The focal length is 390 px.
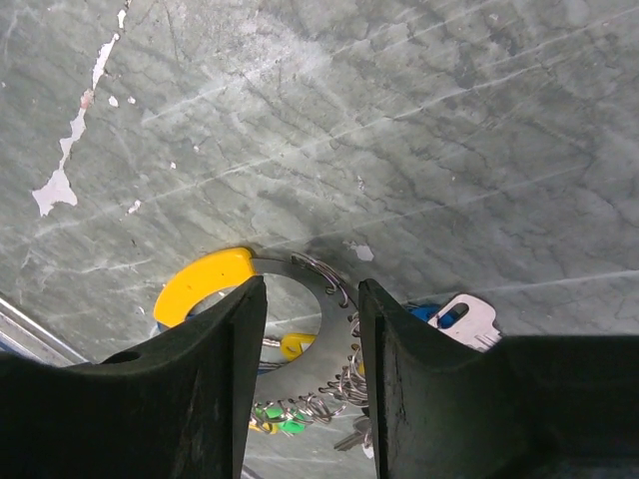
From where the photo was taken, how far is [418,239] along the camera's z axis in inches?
5.65

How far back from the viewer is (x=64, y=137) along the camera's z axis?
16.4 cm

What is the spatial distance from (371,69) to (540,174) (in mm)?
60

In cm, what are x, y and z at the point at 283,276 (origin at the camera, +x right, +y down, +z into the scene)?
(-1.9, 1.8, 17.5)

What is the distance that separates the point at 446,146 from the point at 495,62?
0.087 feet

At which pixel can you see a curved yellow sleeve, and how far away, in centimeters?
[205, 279], 17.9 centimeters

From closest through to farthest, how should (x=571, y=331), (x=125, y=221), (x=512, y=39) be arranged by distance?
1. (x=512, y=39)
2. (x=571, y=331)
3. (x=125, y=221)

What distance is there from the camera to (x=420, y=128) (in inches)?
4.75

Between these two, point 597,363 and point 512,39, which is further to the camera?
point 512,39

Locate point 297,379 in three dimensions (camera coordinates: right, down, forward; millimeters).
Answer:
(-15, 73, 200)

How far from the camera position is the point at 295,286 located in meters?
0.176

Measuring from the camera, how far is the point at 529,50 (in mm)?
101

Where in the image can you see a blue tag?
(426, 312)

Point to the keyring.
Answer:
(290,264)

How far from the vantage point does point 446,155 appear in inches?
4.85

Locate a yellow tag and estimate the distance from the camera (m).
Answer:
[297, 345], 0.197 m

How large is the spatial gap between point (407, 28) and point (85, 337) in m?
0.271

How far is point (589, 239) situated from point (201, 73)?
139 mm

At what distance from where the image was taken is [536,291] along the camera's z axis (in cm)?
14.2

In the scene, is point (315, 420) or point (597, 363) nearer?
point (597, 363)

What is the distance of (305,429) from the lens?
0.806 ft
